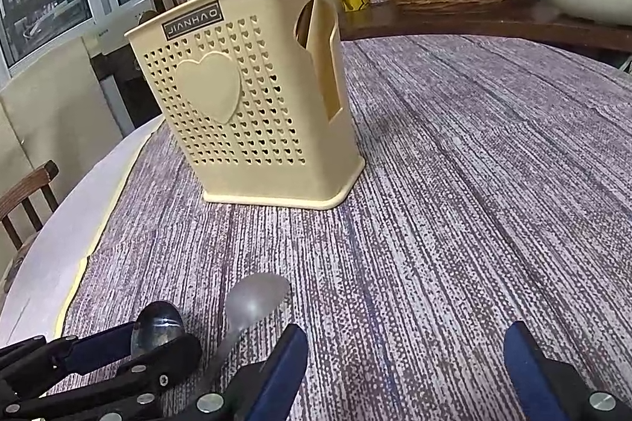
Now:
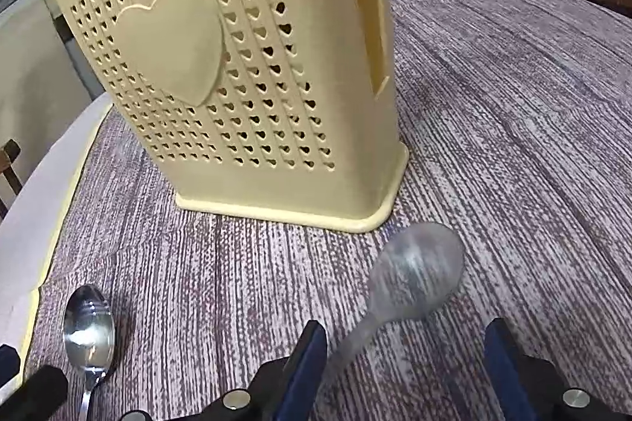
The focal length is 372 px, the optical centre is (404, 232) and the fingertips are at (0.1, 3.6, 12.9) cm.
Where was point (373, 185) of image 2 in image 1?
[334, 178]
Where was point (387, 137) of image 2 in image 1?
[344, 147]
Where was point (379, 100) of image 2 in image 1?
[333, 124]
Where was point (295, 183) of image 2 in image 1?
[282, 175]
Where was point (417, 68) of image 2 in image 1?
[383, 108]
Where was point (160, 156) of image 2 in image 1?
[196, 161]
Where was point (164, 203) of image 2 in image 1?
[195, 199]
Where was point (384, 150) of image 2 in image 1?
[341, 155]
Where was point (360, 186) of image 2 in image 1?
[323, 177]
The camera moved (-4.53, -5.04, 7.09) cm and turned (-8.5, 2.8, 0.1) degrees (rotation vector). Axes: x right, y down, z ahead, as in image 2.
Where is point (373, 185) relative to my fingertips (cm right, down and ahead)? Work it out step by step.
Same point in image 1: (334, 178)
Lens distortion: small
With the camera's turn undone = (334, 178) rotated by (8.5, -2.8, -0.1) degrees = (312, 119)
Parallax in y = 119 - 185 = -66 px
Pixels from centre = 119 - 232 = -113 px
Depth = (focal length * move down - pixels from centre * move ahead) / parallax = (372 * (-5.04) - (-113) * 7.09) / (-66) = (-1874.88 - (-801.17)) / (-66) = -1073.71 / (-66) = 16.3 cm
Right of the camera = (x - centre x) * depth / focal length = (373 - 404) * 16.3 / 372 = -1.4 cm
Down from the camera = (y - centre y) * depth / focal length = (185 - 232) * 16.3 / 372 = -2.1 cm
From the fingertips = (right, down, depth) - fingertips = (-1.4, -2.1, 16.3) - (0.1, 3.6, 12.9) = (-1.5, -5.7, 3.4) cm
Would the fingertips close on that exact spot? no
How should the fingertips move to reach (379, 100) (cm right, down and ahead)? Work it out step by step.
Same point in image 1: (333, 124)
Lens distortion: small
With the camera's turn undone = (333, 124) rotated by (8.5, -2.8, -0.1) degrees = (309, 60)
Parallax in x = 309 - 379 = -70 px
Pixels from centre = 309 - 404 = -95 px
Depth = (focal length * move right - pixels from centre * move ahead) / parallax = (372 * (-4.53) - (-95) * 7.09) / (-70) = (-1685.16 - (-673.55)) / (-70) = -1011.61 / (-70) = 14.5 cm
Right of the camera: about -1.0 cm
Down from the camera: about -5.4 cm
From the fingertips = (right, down, depth) - fingertips = (-1.0, -5.4, 14.5) - (0.1, 3.6, 12.9) = (-1.1, -9.0, 1.6) cm
Would the fingertips close on that exact spot? no
